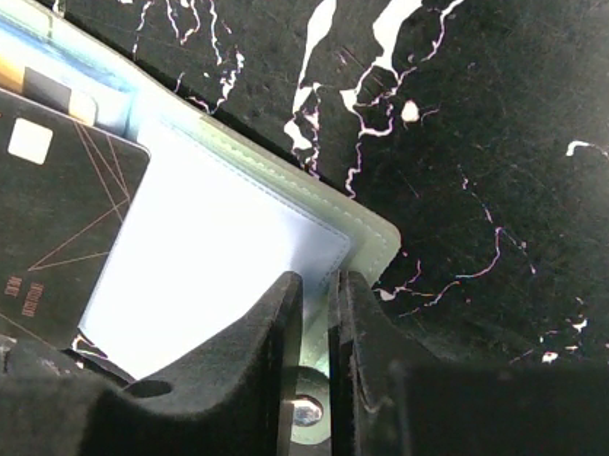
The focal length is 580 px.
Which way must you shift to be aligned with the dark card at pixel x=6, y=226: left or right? left
